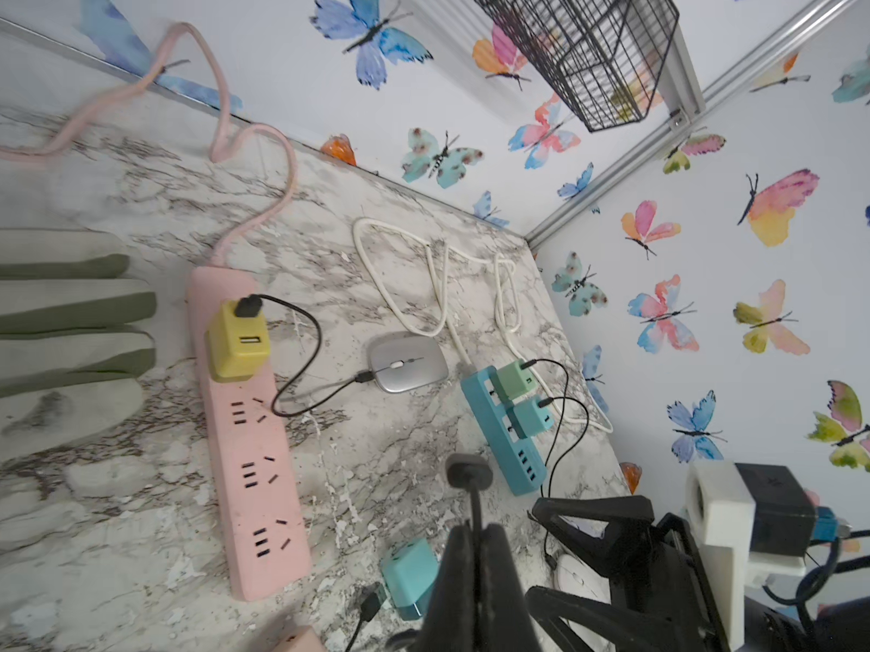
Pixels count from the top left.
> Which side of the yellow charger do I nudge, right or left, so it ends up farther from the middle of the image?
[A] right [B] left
[A]
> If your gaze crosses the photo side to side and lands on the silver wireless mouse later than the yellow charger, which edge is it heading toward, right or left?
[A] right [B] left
[A]
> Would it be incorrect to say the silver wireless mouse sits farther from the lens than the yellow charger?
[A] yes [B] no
[B]
